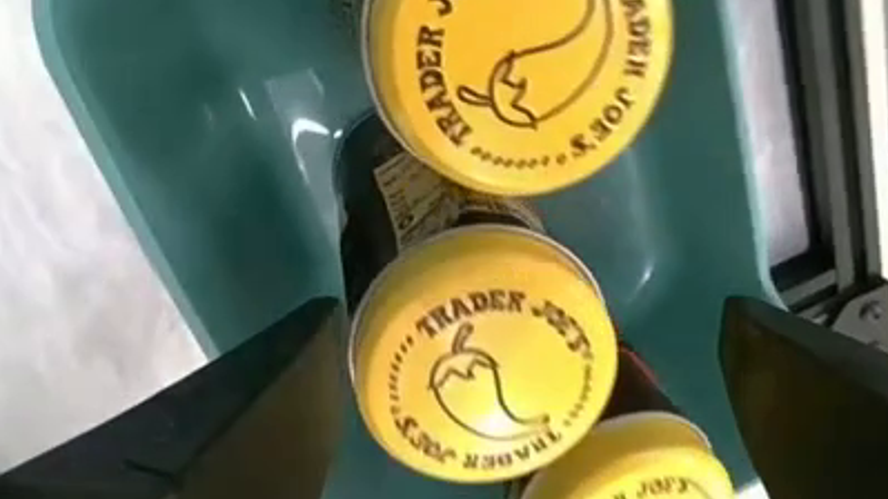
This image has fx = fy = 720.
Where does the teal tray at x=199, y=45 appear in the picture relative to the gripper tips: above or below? Above
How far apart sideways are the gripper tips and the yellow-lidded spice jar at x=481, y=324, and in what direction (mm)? Left 8mm
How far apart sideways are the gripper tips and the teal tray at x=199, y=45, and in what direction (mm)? Left 84mm
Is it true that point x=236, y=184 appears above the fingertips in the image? Yes
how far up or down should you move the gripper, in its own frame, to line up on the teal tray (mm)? Up 27mm
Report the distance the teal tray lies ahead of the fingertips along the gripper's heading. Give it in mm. 102mm
